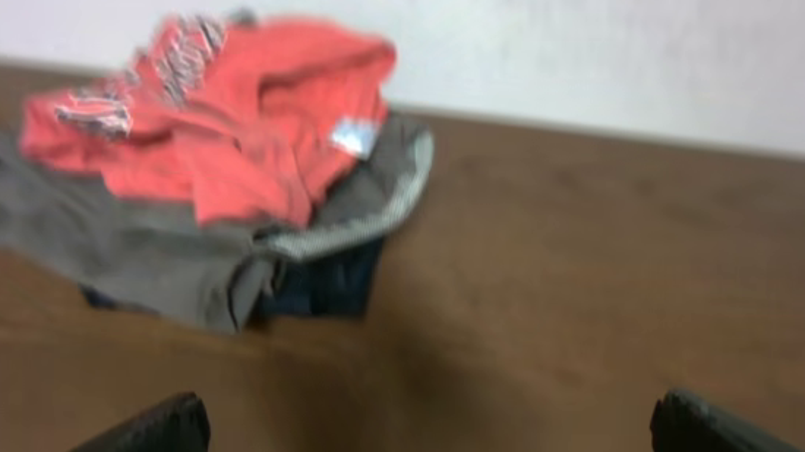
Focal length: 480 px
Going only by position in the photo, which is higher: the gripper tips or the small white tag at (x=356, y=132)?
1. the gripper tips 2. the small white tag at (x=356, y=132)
2.
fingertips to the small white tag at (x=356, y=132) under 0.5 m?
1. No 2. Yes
2.
